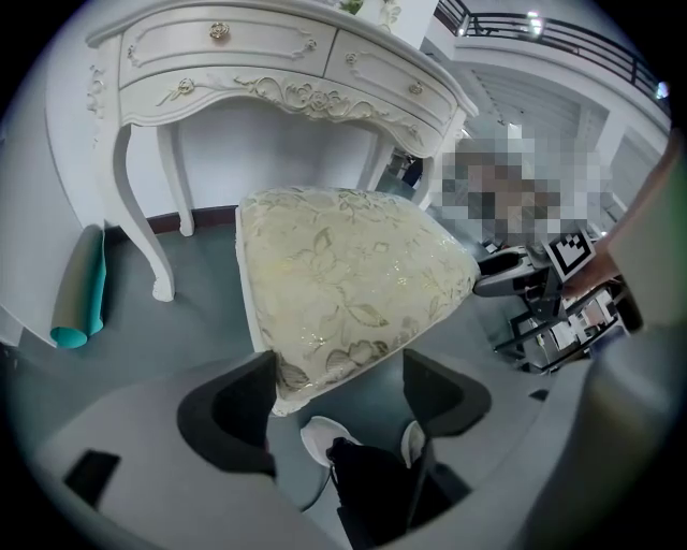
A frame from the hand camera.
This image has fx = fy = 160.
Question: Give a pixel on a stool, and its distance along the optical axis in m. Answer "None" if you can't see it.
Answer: [344, 279], 0.111 metres

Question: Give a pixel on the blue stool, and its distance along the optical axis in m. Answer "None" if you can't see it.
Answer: None

